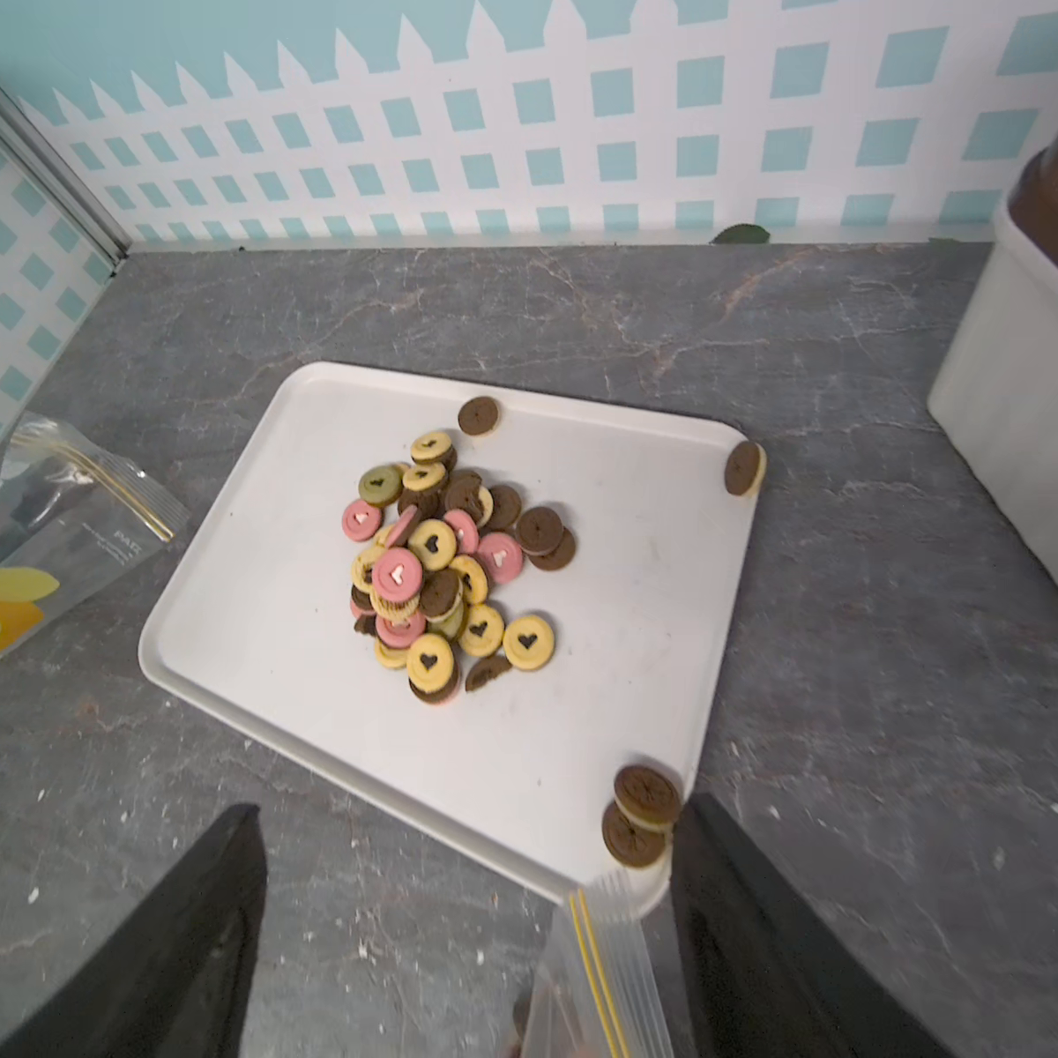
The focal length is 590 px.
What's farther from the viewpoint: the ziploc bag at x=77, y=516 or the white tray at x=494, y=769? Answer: the ziploc bag
